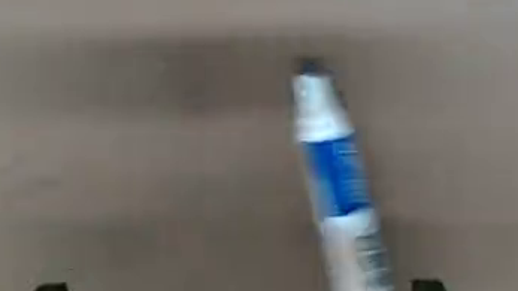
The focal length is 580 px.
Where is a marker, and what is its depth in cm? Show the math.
Location: (350, 236)
Endpoints: (322, 245), (380, 231)
Span in the image = sqrt((380 - 322)**2 + (245 - 231)**2) = 60 px
Actual span ~ 2.3 cm
Depth = focal length * actual span / span in the image = 580 * 2.3 / 60 = 22.2 cm
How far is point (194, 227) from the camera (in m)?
0.23
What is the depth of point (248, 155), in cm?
22.1
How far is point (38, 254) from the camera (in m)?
0.24
